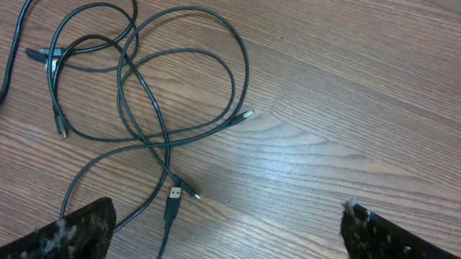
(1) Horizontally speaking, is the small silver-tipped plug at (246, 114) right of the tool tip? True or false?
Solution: True
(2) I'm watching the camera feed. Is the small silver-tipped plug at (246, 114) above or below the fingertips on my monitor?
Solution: Above
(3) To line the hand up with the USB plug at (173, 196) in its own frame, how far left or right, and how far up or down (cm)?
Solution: left 6.5 / down 11.4
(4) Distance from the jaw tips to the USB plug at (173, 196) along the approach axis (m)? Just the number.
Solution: 0.136
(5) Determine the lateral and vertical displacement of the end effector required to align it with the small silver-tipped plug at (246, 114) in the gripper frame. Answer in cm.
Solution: right 2.0 / down 4.0
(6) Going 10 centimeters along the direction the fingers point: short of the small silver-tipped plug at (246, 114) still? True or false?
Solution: True
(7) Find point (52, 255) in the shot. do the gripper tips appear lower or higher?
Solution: Higher
